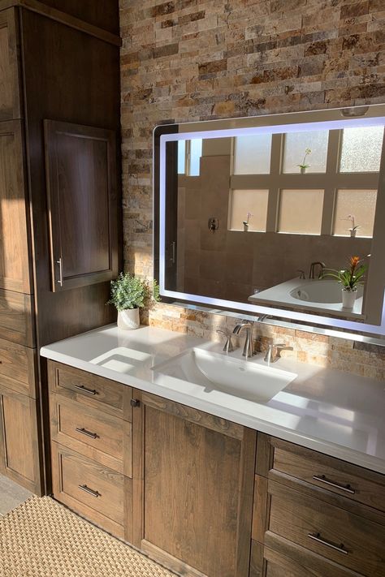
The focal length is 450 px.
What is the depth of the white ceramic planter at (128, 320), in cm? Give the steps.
Endpoints: (117, 319), (139, 319)
Physical size ~ 12.4 cm
Size in pixels = 139 - 117 = 22 px
Distance = focal length * physical size / size in pixels = 450 * 12.4 / 22 = 253.6 cm
